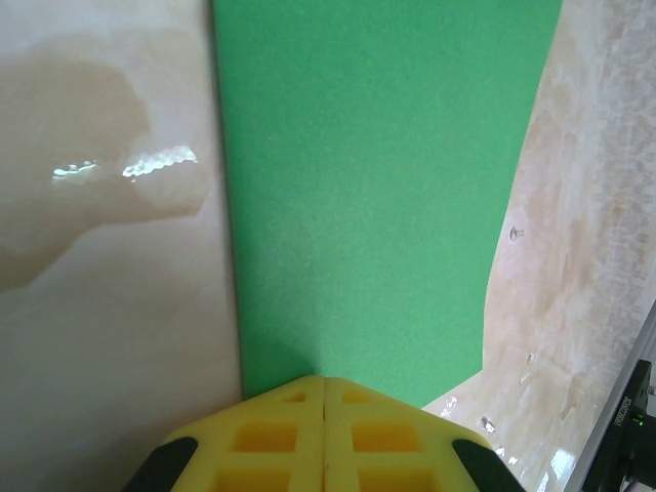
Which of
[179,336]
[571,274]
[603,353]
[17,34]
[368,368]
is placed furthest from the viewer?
[603,353]

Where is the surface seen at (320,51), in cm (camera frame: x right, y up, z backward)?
(0.0, 3.9, -7.8)

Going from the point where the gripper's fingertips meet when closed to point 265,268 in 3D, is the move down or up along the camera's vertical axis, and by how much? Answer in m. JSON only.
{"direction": "up", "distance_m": 0.031}

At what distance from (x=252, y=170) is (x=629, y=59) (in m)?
0.291

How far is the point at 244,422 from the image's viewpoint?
0.070 metres

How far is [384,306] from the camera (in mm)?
106

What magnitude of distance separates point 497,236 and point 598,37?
0.139 meters

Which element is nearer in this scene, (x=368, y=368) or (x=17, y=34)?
(x=17, y=34)

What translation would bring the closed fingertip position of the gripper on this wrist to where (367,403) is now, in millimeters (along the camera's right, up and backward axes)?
(8, 5, 17)

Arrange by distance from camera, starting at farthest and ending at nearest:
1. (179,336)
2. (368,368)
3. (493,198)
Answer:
(493,198) → (368,368) → (179,336)

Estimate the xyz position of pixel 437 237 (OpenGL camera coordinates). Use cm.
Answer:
(3.4, 0.4, -11.9)

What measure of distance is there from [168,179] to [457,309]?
103mm

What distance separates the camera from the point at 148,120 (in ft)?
0.202

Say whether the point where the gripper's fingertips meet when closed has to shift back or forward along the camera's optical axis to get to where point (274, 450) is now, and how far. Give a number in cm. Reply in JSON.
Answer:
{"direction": "back", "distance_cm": 2.2}

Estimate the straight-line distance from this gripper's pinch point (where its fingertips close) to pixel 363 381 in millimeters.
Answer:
16

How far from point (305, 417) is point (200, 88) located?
0.059m

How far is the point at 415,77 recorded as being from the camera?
99 mm

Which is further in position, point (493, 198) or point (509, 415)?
point (509, 415)

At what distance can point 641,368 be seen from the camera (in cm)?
42.6

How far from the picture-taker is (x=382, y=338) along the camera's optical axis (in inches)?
4.22

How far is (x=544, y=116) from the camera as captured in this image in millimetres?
169

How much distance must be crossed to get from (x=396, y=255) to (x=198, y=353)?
0.185 ft

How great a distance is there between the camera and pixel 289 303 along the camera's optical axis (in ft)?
0.275

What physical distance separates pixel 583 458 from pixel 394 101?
35.1 centimetres

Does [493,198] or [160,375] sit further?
[493,198]

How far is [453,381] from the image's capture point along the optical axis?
0.141 metres

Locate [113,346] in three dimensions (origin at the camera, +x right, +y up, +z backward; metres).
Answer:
(-0.032, -0.015, -0.062)
